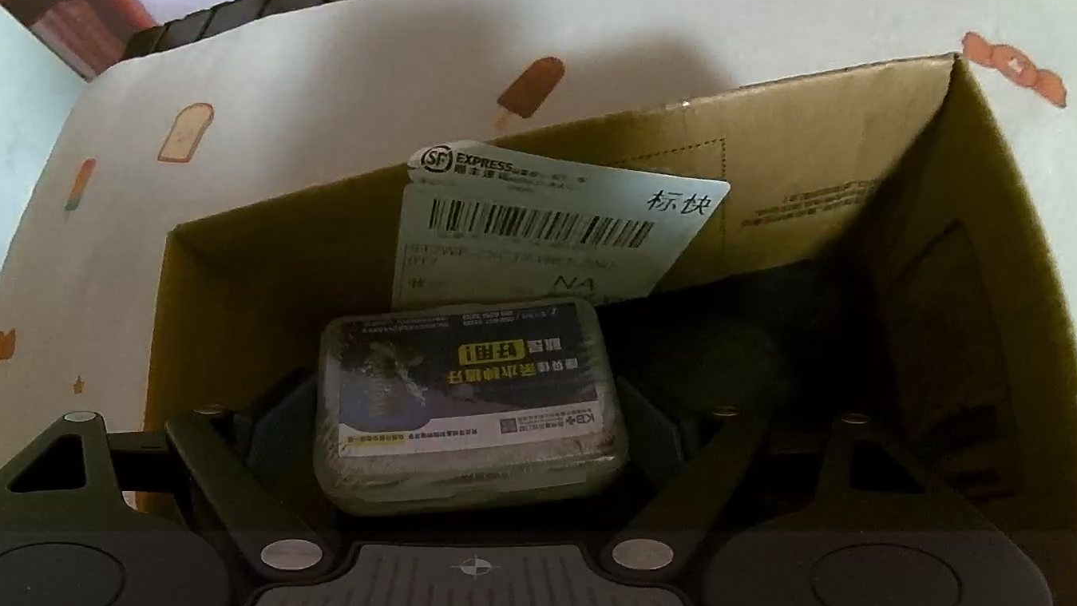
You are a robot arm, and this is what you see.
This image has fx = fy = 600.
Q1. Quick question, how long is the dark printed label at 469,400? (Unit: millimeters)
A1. About 57 mm

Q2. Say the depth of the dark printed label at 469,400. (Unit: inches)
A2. About 5.0 in

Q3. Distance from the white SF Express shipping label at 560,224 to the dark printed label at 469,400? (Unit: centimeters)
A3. About 4.7 cm

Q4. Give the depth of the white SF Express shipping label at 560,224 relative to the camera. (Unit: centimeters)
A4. About 14.2 cm

